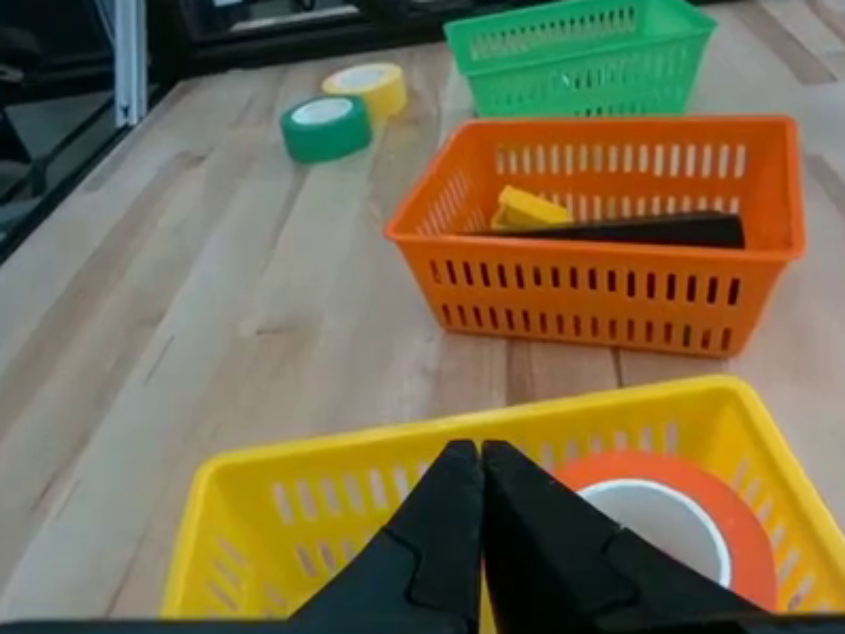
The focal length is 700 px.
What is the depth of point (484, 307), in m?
0.288
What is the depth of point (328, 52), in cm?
65.7
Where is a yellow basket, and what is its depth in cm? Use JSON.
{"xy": [294, 501], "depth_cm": 19.7}
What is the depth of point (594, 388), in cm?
26.9
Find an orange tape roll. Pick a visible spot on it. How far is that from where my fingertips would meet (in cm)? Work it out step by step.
Where the fingertips would meet: at (495, 479), depth ≈ 10.9 cm
Orange tape roll: at (650, 490), depth ≈ 16.4 cm
Ahead = object depth − fingertip depth = 16.4 − 10.9 = 5.5 cm
Right of the fingertips ≈ 4.2 cm
Down from the fingertips ≈ 1.2 cm
Straight-line distance = √(ahead² + right² + down²) = √(5.5² + 4.2² + 1.2²) = 7.0 cm
